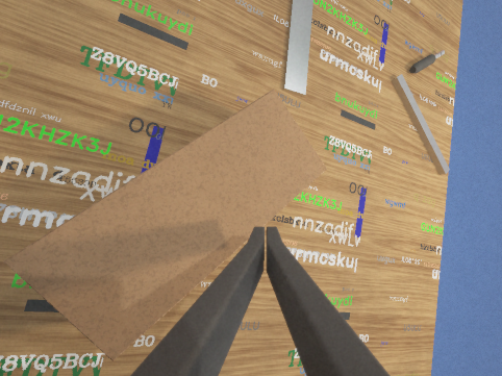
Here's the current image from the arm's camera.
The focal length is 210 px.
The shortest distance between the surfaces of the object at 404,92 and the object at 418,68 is 0.023 metres.
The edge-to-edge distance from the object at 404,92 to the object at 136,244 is 0.185 metres.
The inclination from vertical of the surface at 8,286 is 90 deg.
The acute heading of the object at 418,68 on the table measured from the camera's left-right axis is 32 deg.
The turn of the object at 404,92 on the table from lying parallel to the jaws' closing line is 53 deg.
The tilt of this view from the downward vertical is 16 deg.
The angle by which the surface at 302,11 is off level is 0 deg.
